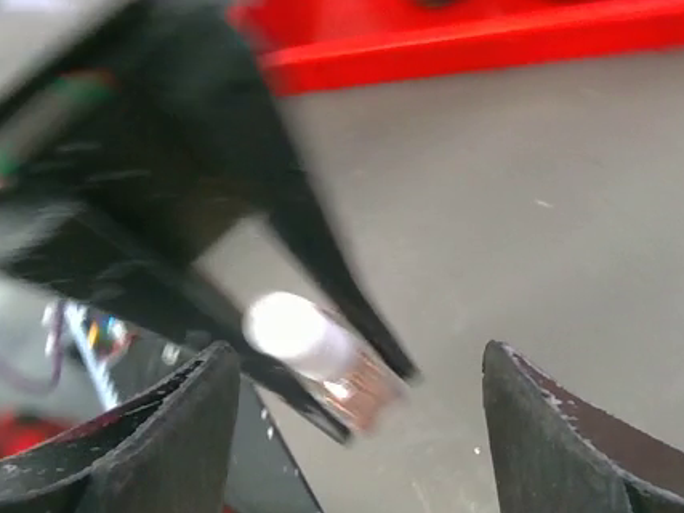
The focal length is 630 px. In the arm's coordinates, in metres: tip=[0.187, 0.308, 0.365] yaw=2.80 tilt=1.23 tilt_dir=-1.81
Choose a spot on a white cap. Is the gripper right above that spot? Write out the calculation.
White cap: pixel (287, 327)
Going straight down, the gripper lands at: (495, 448)
Error right in the picture ≈ -0.015 m
Error up in the picture ≈ 0.004 m
Picture right, in the arm's axes = (cos(yaw), sin(yaw)) = (cos(2.80), sin(2.80)) = (-0.942, 0.335)
Picture up, in the arm's axes = (-sin(yaw), cos(yaw)) = (-0.335, -0.942)
Move = error right × picture right + error up × picture up = -0.015 × (-0.942, 0.335) + 0.004 × (-0.335, -0.942) = (0.013, -0.009) m
Target = tip + move = (0.187, 0.308) + (0.013, -0.009) = (0.200, 0.299) m
Distance to move = √(0.013² + (-0.009)²) = 0.016 m
Lined up (within 0.02 m)? 0.016 < 0.02, so yes
